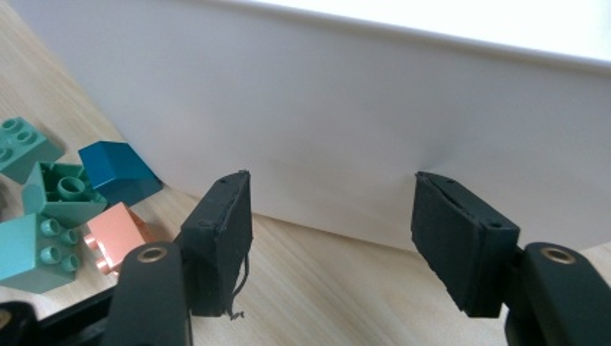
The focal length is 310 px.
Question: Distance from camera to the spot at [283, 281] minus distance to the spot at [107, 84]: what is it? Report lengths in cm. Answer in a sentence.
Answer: The spot at [283, 281] is more remote from the camera than the spot at [107, 84] by 7.7 centimeters.

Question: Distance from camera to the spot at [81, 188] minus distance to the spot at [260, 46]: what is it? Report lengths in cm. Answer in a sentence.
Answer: The spot at [81, 188] is more remote from the camera than the spot at [260, 46] by 11.0 centimeters.

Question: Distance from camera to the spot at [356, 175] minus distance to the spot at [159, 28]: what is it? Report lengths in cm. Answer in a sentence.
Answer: The spot at [356, 175] is more remote from the camera than the spot at [159, 28] by 3.7 centimeters.

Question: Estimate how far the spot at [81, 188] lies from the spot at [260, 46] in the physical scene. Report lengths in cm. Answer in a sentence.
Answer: The real-world distance between the spot at [260, 46] and the spot at [81, 188] is approximately 16.9 centimeters.

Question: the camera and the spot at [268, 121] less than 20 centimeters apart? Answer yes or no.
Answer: yes

